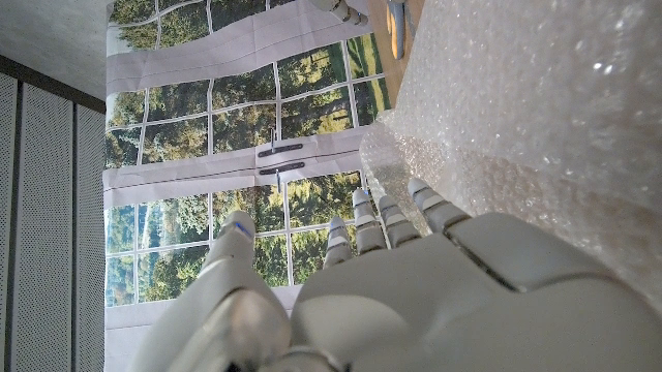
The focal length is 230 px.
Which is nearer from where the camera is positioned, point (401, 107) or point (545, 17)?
point (545, 17)

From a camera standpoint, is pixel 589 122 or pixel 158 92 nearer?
pixel 589 122

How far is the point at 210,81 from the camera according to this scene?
67.4cm

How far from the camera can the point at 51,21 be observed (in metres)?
0.93

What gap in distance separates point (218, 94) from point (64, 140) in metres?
1.15

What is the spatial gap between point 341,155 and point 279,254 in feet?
0.88

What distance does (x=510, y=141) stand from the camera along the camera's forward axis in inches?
5.16

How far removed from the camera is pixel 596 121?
0.08m

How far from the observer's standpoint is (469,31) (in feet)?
0.49

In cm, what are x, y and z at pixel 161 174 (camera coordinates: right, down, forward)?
(-43.8, -4.3, 61.6)

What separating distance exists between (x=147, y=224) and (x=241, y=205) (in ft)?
0.82

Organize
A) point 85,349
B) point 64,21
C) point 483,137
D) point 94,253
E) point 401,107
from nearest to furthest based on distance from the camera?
point 483,137
point 401,107
point 64,21
point 85,349
point 94,253

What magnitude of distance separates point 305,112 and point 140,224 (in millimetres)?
504

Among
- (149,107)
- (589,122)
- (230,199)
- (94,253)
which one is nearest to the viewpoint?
(589,122)

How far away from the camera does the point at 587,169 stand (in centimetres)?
9.1

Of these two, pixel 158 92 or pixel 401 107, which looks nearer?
pixel 401 107

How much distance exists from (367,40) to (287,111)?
27.0cm

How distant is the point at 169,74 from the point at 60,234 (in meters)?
0.99

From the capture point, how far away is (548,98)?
0.10m

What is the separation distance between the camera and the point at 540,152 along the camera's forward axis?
0.367 feet

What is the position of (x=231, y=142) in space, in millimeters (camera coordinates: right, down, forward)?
(-255, -123, 621)

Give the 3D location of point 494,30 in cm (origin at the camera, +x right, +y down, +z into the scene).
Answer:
(9.4, -8.3, 12.8)

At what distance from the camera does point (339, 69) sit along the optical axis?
608 mm
